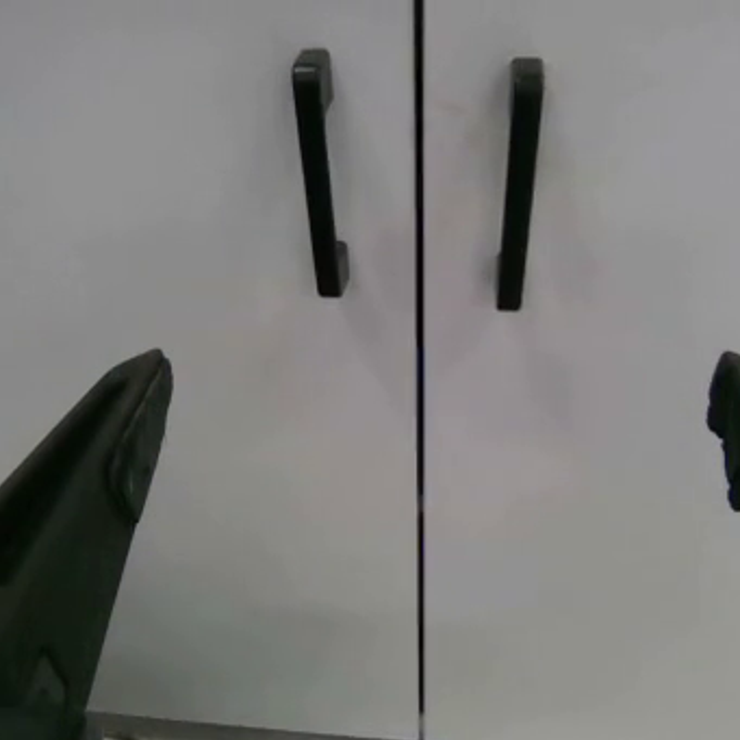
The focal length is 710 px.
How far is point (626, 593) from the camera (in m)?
0.418
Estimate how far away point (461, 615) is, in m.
0.455
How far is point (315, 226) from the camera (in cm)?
26.7
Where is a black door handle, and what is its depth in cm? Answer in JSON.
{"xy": [315, 61], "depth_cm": 23.1}
